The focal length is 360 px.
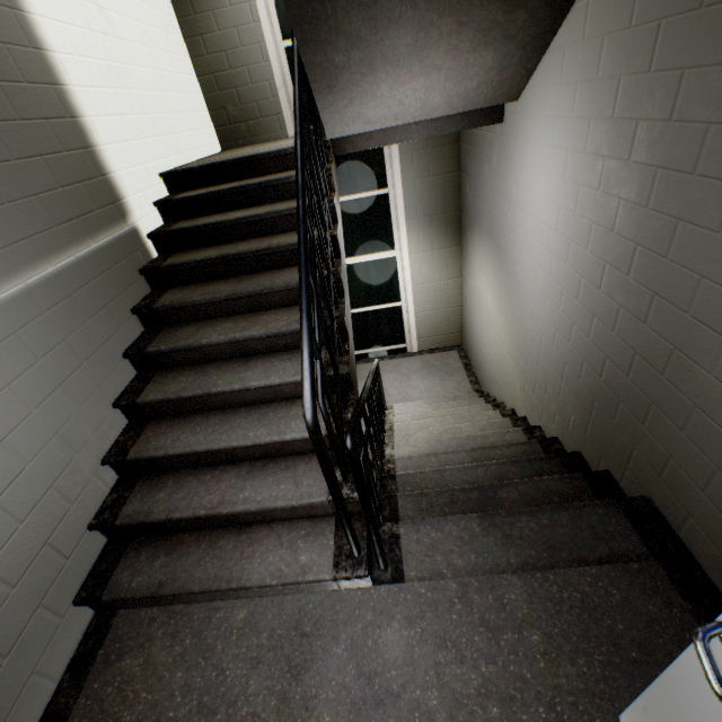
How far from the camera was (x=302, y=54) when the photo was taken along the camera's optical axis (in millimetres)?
2004

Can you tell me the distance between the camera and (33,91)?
6.63 feet

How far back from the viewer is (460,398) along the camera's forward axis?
500 cm

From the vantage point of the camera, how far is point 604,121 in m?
1.84

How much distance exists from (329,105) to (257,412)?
2.14 m

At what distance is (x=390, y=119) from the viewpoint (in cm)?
277

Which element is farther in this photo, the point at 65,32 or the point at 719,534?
the point at 65,32

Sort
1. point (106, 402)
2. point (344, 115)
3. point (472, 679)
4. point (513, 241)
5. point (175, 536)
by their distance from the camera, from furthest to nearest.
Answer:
1. point (513, 241)
2. point (344, 115)
3. point (106, 402)
4. point (175, 536)
5. point (472, 679)

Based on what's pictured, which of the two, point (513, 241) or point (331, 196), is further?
point (513, 241)

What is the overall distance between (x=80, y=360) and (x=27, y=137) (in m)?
1.22

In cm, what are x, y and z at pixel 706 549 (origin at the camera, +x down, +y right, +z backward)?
(83, 152, -159)

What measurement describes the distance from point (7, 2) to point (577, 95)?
3.15m

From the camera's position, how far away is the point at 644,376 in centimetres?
182

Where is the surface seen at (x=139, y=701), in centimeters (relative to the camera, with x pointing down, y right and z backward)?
(149, -97, -159)

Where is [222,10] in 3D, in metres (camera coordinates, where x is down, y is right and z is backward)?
(-3.74, -1.48, -3.85)

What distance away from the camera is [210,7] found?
3.84 m

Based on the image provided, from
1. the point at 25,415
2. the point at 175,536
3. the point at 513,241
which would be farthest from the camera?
the point at 513,241

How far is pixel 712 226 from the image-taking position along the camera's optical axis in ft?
4.39

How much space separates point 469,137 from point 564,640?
4582 millimetres

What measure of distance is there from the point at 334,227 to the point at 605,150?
1696mm

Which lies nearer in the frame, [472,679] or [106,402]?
[472,679]

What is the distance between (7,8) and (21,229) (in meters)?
1.24

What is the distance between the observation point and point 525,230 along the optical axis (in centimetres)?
300
